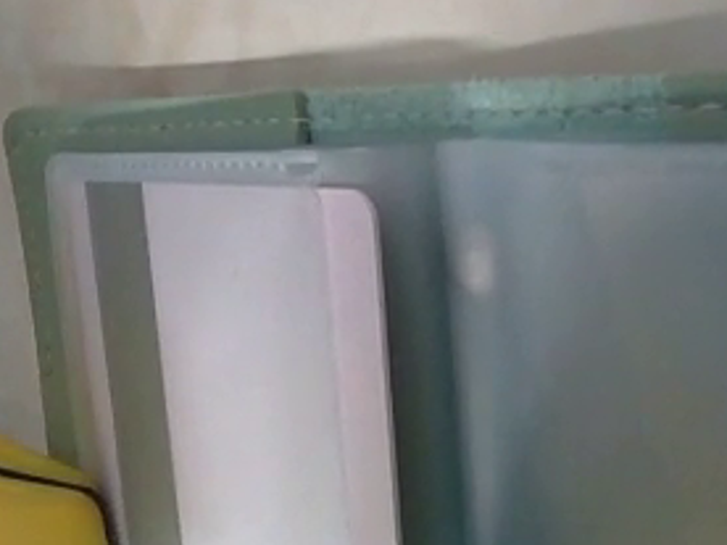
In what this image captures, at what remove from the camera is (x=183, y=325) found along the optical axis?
0.130m

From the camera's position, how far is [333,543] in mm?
117

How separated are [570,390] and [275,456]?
0.044 meters

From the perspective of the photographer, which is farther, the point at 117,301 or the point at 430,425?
the point at 117,301

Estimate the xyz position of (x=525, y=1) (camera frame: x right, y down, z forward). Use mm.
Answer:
(14, -24, 89)

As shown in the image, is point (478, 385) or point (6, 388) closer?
point (478, 385)

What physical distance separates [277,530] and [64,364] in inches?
1.84

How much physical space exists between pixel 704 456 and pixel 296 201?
0.052 metres

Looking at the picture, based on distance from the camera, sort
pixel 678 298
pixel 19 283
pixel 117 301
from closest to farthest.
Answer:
pixel 678 298 → pixel 117 301 → pixel 19 283

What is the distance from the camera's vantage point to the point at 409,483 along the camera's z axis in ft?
0.352

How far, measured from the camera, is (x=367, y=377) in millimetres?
109

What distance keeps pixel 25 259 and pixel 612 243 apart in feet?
0.345

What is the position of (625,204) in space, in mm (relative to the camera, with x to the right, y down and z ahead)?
(22, -6, 84)

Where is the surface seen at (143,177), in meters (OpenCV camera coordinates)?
(-0.027, -0.012, 0.130)

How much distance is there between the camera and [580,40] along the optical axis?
86 mm

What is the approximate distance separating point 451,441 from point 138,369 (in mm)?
51

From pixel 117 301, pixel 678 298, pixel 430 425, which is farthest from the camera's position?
pixel 117 301

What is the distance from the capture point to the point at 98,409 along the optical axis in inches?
5.67

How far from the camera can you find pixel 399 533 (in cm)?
10.9

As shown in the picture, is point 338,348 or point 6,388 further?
point 6,388

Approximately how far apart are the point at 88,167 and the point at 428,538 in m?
0.067

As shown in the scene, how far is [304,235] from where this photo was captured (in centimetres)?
11.3

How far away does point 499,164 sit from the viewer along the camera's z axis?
9.3cm
